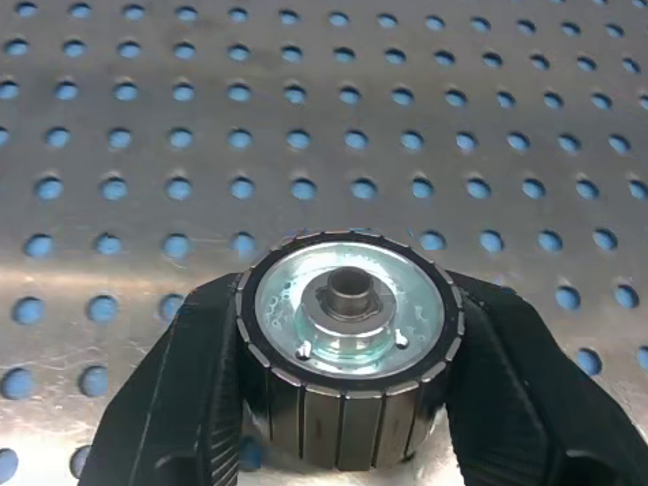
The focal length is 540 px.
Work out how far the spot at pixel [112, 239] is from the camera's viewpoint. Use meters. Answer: approx. 0.13 m
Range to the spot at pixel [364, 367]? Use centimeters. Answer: approx. 8 cm
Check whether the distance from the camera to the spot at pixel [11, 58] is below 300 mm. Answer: yes
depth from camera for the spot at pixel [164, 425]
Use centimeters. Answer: approx. 6 cm
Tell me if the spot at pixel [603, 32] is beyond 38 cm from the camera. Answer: no
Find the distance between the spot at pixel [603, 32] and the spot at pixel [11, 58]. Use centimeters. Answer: approx. 21 cm
